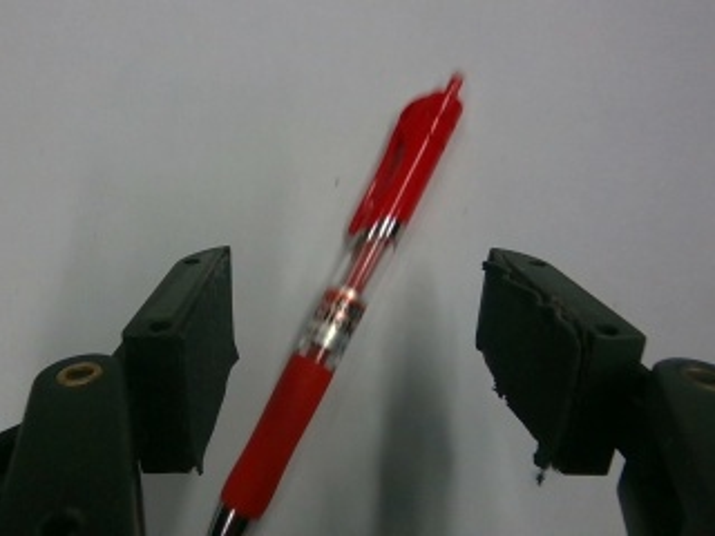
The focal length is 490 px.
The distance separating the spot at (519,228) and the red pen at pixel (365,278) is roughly 46mm.
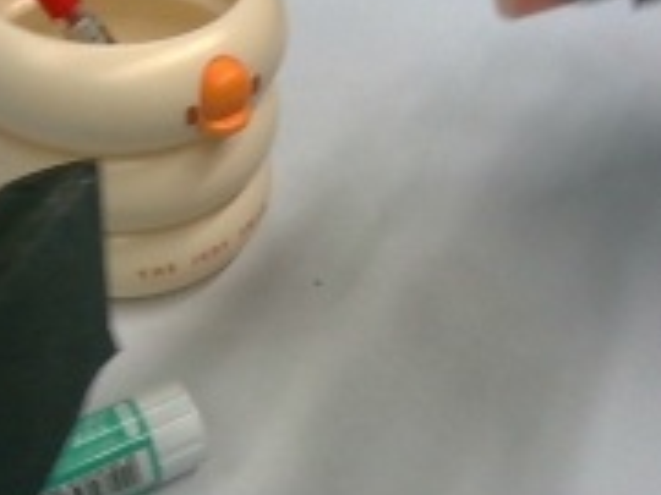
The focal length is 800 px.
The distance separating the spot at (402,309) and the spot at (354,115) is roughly 106mm.
